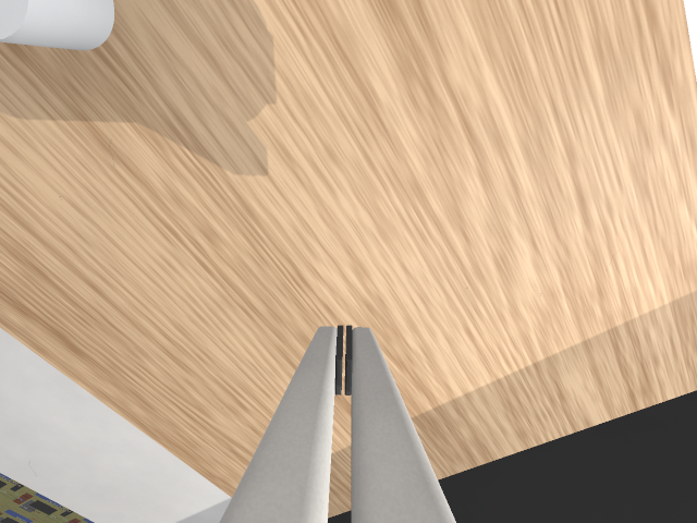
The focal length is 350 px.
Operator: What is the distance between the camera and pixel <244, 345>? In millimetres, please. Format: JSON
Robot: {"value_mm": 230}
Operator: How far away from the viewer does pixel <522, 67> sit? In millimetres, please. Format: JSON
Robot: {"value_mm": 155}
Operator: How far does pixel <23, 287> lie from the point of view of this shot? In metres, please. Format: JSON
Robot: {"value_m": 0.210}
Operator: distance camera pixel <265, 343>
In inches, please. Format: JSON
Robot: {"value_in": 9.0}
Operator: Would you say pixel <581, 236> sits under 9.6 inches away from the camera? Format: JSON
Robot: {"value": true}
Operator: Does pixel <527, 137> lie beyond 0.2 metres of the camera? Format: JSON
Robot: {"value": false}
